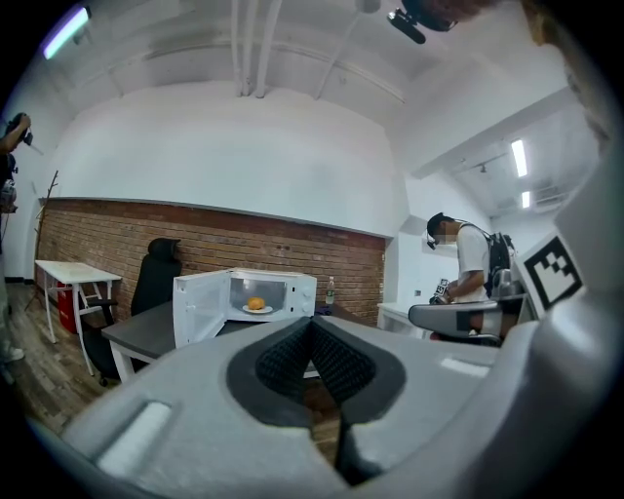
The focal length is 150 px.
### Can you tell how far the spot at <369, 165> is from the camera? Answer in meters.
1.469

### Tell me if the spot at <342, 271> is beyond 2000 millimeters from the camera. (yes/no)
no

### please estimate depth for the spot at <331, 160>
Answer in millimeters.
1319

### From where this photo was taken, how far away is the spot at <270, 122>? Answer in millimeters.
1163

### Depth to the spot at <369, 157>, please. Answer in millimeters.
1491

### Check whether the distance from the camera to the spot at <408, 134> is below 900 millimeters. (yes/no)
no

